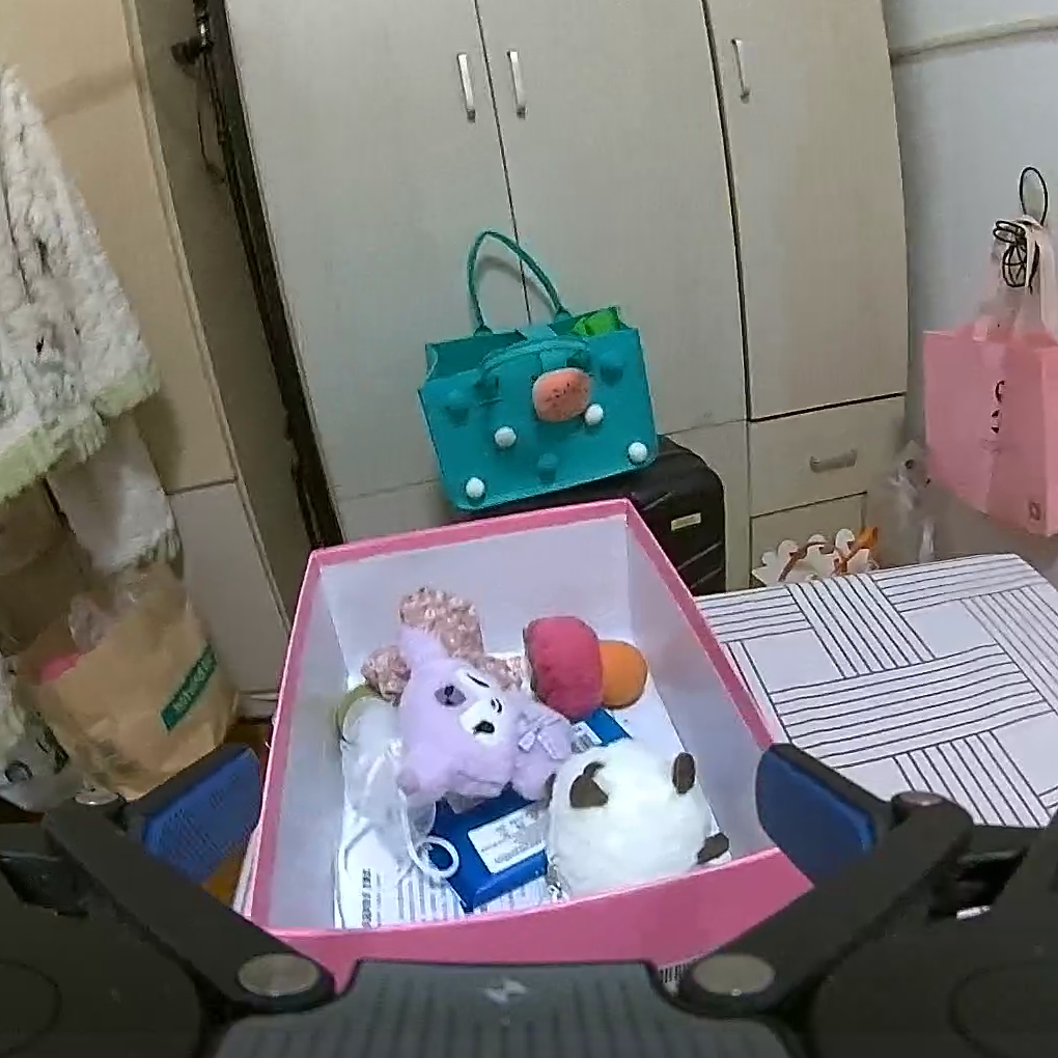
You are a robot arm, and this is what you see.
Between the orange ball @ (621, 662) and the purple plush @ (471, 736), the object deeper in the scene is the orange ball.
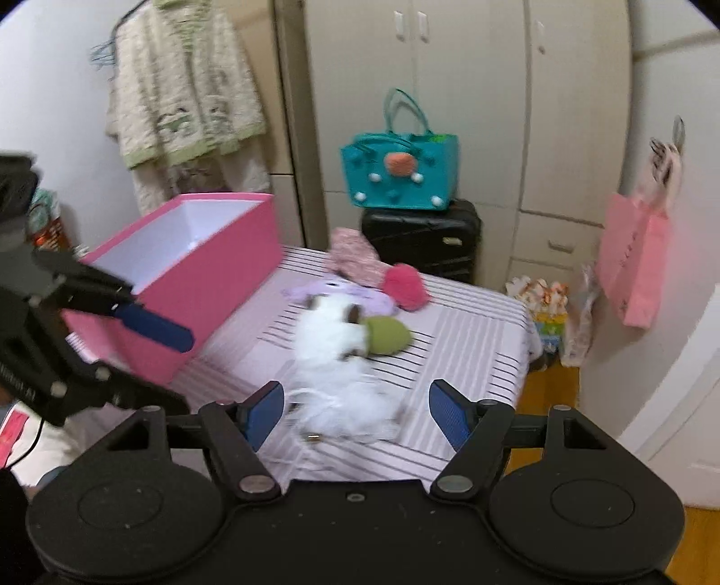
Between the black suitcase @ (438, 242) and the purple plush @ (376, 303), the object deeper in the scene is the black suitcase.
